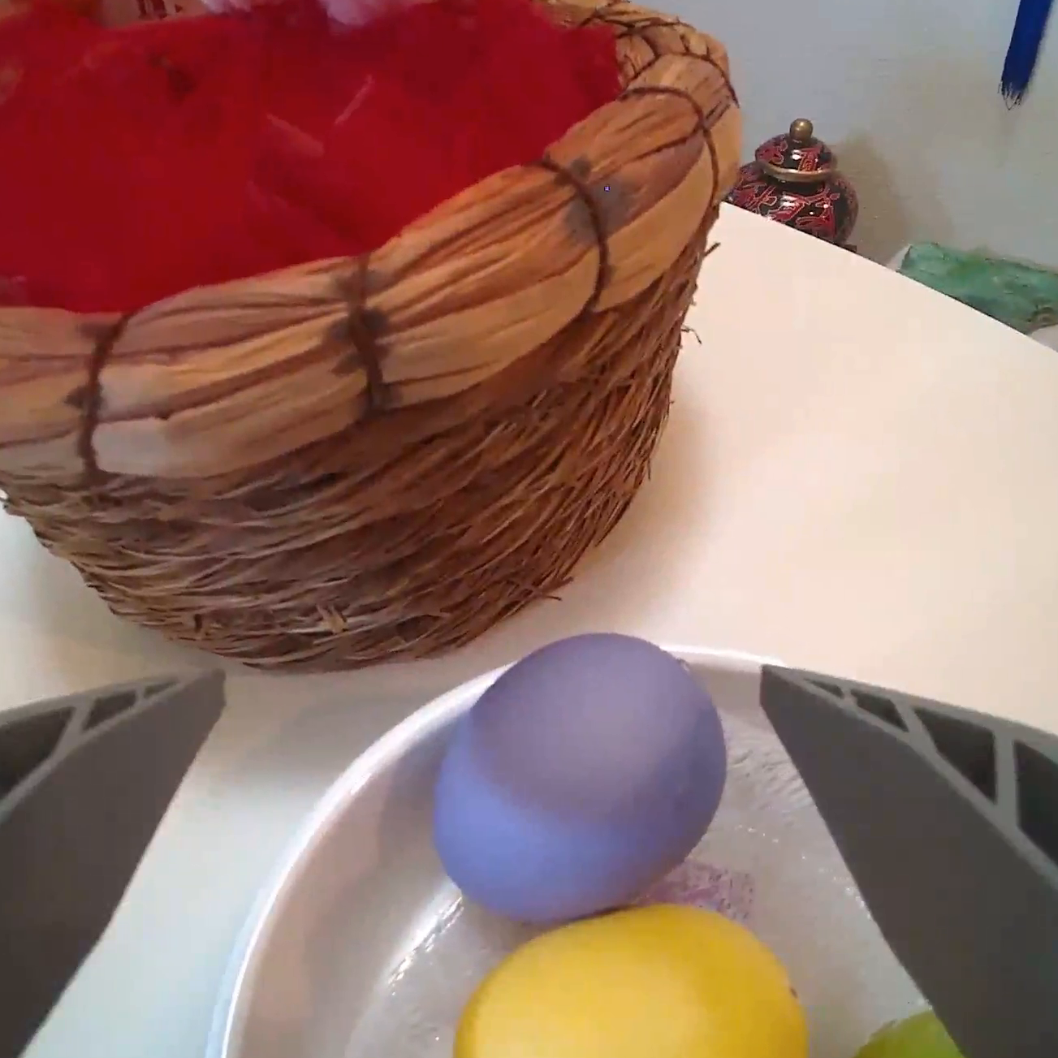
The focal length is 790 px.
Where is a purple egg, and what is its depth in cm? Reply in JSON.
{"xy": [582, 771], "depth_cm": 11.3}
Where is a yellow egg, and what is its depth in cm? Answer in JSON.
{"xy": [632, 1046], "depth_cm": 10.2}
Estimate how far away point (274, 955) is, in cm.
11.5
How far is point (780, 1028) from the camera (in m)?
0.102
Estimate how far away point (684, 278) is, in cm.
17.3
